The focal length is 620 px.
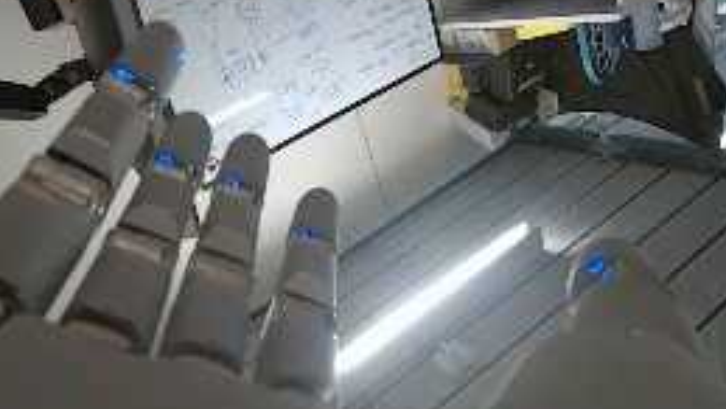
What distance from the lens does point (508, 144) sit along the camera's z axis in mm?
3374

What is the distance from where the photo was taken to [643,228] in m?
2.476

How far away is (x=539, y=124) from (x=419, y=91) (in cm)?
73.5

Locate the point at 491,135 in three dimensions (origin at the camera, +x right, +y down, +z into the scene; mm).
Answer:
(570, -285, 2852)

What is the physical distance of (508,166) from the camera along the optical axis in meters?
3.176

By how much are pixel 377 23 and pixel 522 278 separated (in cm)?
107.0

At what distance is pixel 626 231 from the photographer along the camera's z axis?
2.490 m

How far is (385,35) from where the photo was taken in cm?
246.0

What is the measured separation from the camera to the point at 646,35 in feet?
7.298

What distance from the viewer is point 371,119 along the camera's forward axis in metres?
2.818

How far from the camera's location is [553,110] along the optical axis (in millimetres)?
2897

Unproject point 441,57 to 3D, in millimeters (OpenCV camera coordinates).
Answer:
(327, -584, 2705)

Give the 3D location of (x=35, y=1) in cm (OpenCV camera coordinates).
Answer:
(-35.3, -20.1, 64.3)

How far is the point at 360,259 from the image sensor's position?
9.405 ft
